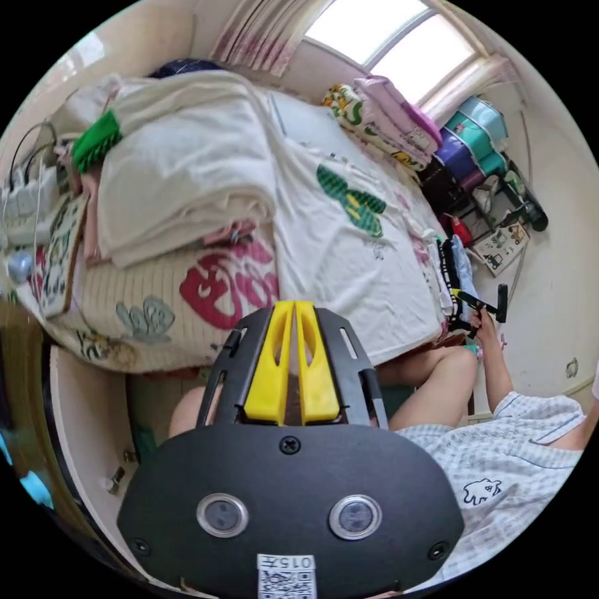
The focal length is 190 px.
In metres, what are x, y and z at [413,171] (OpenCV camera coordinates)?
(1.070, -1.173, 1.300)

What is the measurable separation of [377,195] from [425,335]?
54.9 cm

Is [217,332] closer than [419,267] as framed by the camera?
Yes

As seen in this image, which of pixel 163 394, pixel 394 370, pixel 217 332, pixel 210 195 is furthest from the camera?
pixel 394 370

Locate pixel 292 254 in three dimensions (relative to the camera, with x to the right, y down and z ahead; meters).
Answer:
(-0.014, -0.088, 0.354)

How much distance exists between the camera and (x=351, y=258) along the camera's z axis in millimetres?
424

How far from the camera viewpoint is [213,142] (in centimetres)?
17.3

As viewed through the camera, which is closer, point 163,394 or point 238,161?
point 238,161

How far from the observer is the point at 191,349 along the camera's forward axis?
25.9 cm

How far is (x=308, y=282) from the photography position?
1.132ft

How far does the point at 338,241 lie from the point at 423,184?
1911 millimetres

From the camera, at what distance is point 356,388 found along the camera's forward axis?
0.222 feet

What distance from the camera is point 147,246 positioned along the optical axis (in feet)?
0.632

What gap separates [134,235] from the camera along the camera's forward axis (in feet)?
0.569

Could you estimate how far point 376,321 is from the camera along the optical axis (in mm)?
398

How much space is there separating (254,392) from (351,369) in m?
0.041

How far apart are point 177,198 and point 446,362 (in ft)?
2.627

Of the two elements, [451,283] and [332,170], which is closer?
[332,170]

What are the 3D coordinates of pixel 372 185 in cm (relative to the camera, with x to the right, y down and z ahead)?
(31.2, -48.2, 67.2)

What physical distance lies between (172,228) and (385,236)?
1.917 feet

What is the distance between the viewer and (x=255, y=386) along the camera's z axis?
0.068 meters

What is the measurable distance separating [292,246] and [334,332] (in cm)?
29.6

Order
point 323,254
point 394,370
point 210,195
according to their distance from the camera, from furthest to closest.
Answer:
point 394,370
point 323,254
point 210,195
